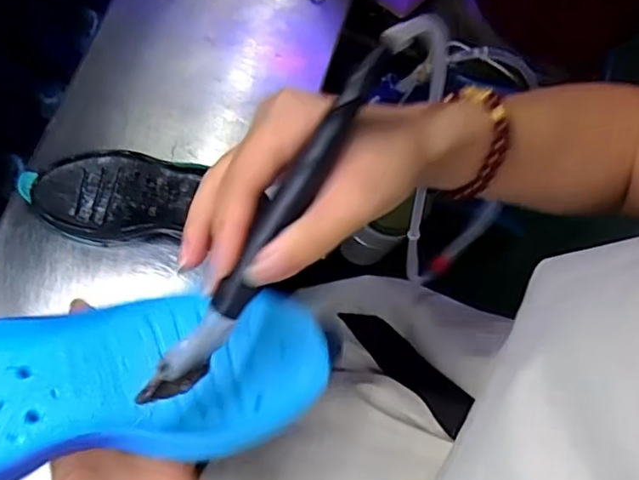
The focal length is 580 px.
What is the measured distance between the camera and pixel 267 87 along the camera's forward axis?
2.035 ft

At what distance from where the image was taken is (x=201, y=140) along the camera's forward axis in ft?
1.875

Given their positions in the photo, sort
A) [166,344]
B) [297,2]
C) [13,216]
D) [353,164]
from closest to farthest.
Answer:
[353,164] < [166,344] < [13,216] < [297,2]

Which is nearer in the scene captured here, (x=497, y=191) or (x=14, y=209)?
(x=497, y=191)

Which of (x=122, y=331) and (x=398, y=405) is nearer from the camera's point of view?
(x=122, y=331)

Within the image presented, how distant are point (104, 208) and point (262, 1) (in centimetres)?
30.0

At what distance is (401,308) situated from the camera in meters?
0.512

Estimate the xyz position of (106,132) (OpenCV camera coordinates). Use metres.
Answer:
(-0.209, -0.104, 0.563)

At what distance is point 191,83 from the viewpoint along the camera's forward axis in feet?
1.951

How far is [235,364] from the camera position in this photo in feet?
1.022

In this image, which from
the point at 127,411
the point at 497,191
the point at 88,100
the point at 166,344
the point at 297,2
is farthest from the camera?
the point at 297,2

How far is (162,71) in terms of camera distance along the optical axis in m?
0.595

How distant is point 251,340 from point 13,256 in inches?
11.68

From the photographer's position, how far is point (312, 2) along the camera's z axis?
68.4cm

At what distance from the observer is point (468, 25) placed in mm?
929

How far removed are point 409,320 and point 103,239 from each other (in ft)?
0.910

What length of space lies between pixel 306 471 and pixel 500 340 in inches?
6.54

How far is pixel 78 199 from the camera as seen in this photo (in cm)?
50.9

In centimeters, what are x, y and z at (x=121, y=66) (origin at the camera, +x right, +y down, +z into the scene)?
(-19.9, -17.2, 58.2)

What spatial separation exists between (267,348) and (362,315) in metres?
0.201

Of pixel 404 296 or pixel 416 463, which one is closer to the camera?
pixel 416 463

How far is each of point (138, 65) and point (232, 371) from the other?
39.7 cm

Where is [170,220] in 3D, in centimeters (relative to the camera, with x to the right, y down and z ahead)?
(-13.5, -1.6, 51.4)
